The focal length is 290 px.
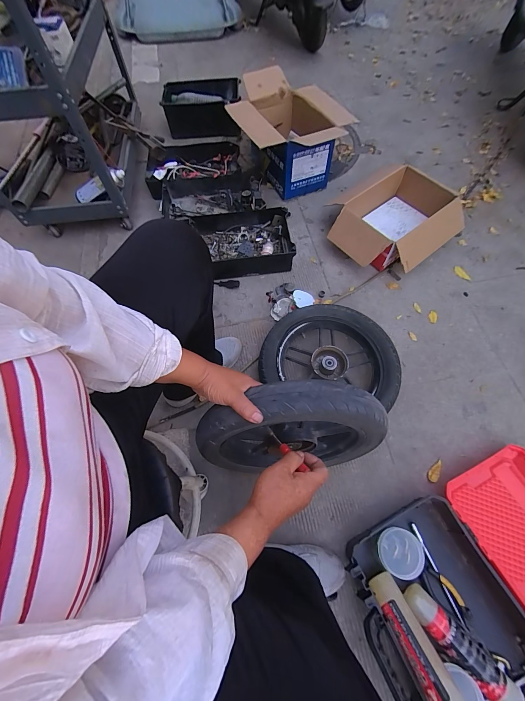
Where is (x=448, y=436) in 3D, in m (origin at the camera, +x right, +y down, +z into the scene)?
(0.473, 0.218, 0.733)

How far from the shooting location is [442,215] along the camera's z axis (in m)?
0.885

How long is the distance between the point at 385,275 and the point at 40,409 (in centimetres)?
99.6

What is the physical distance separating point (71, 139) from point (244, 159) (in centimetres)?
69.1

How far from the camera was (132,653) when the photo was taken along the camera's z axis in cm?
21.9

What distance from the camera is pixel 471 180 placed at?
1215 millimetres

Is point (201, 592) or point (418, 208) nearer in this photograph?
point (201, 592)

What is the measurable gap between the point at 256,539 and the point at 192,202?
3.766 feet

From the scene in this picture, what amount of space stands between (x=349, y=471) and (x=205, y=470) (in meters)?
0.354

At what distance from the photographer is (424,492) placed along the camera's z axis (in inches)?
26.51

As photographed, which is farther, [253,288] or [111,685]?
[253,288]

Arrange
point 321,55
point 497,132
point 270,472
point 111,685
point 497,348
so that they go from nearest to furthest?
1. point 111,685
2. point 270,472
3. point 497,348
4. point 497,132
5. point 321,55

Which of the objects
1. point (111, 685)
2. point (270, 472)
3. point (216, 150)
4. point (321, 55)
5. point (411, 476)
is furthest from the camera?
point (321, 55)

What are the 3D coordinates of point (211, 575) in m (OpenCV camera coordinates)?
(-0.047, 0.208, 0.267)

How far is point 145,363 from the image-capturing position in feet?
1.217

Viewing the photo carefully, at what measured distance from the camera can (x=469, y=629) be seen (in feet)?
1.800

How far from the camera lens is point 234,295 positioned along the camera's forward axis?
92.8 cm

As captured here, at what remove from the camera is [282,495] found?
1.190 ft

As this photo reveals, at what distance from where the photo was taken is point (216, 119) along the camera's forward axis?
124.3 cm

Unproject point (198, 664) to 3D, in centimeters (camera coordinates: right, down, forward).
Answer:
(-5.4, 26.6, 24.5)

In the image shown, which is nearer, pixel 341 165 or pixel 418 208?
pixel 418 208

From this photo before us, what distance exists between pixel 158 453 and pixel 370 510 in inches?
19.43

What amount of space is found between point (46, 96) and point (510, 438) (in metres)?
1.429
